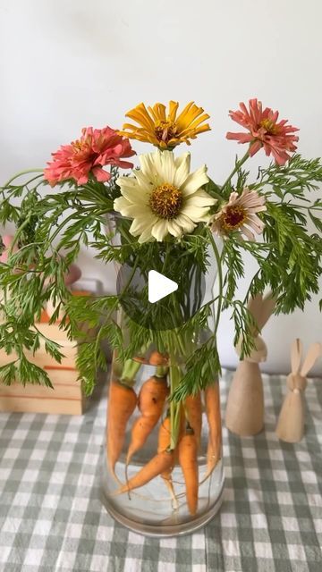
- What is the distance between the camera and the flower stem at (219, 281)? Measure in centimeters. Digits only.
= 63.0
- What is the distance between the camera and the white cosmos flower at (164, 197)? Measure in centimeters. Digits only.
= 61.6
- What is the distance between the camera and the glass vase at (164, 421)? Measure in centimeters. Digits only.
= 76.1
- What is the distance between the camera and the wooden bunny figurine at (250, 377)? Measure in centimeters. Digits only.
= 88.0
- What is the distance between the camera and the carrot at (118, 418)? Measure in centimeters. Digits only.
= 77.6
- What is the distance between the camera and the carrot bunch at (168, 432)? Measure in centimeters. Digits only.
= 76.3
